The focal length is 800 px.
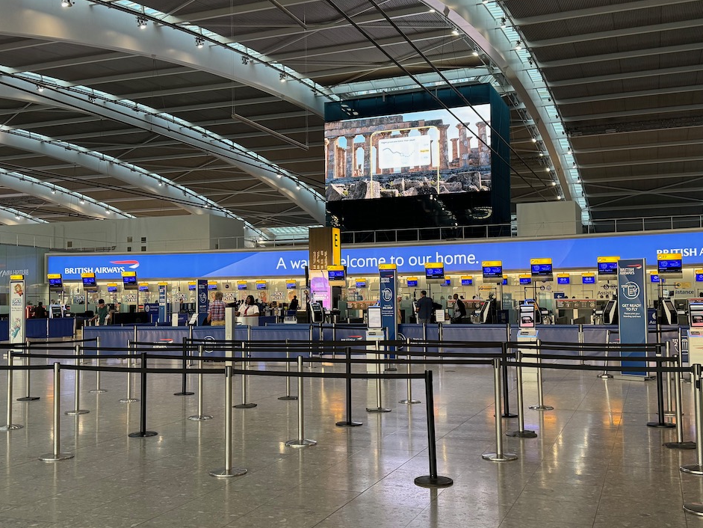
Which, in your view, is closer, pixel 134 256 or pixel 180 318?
pixel 180 318

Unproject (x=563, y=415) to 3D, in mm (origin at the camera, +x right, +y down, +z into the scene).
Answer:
(2606, 1860, 9906)

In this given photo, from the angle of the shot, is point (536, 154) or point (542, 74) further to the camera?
point (536, 154)

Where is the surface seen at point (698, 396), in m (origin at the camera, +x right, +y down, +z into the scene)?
(2.61, 1.00, 6.09)

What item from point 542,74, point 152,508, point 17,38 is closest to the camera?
point 152,508

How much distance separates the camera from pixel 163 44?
75.9 ft

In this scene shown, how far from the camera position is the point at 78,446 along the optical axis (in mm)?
7889

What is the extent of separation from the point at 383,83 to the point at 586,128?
898 centimetres

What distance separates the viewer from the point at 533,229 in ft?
95.2

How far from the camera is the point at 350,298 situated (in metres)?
31.1

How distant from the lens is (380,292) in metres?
20.0

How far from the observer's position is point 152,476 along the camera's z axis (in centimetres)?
654

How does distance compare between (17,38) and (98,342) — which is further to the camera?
(17,38)

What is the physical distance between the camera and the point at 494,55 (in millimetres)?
23237

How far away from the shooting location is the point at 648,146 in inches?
1427

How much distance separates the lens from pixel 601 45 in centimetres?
2492

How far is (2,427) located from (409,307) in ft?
68.6

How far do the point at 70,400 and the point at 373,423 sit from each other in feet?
16.0

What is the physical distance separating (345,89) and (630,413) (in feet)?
75.9

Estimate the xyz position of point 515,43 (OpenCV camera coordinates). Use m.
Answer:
(5.01, -6.72, 24.51)

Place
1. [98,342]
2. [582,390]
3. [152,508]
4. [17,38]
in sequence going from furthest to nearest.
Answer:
1. [17,38]
2. [98,342]
3. [582,390]
4. [152,508]

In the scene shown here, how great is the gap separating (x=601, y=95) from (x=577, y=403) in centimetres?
2091

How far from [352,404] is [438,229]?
19.8 metres
